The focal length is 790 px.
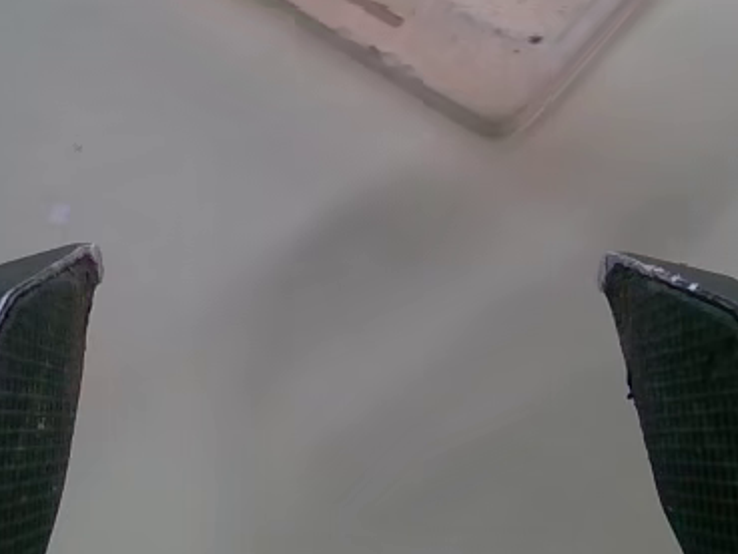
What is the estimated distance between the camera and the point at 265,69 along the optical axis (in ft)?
0.636

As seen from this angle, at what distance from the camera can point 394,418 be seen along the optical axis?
153 millimetres

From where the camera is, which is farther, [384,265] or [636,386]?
[384,265]

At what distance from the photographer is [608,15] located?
186 millimetres

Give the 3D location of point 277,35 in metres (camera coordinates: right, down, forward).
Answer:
(-0.023, -0.062, 0.198)

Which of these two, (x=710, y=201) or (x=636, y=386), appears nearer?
(x=636, y=386)

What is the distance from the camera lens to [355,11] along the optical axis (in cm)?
19.7

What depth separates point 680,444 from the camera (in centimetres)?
8.7

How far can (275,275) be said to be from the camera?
0.560 feet

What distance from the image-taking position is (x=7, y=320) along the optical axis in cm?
7.0

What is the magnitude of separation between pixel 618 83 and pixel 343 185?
0.212 ft

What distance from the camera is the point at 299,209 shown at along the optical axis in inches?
6.93

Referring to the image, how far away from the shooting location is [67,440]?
8.6 centimetres

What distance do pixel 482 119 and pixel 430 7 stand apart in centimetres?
3.7

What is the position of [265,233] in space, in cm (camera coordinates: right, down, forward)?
(-2.3, -1.0, 17.5)

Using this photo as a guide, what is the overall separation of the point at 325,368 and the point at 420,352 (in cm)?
1.9

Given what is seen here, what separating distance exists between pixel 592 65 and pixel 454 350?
0.075m

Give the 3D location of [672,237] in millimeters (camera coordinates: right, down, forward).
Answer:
(59, -8, 161)

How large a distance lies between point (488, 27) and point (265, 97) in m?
0.056

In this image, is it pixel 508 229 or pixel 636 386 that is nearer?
pixel 636 386

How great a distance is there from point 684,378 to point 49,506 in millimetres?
67
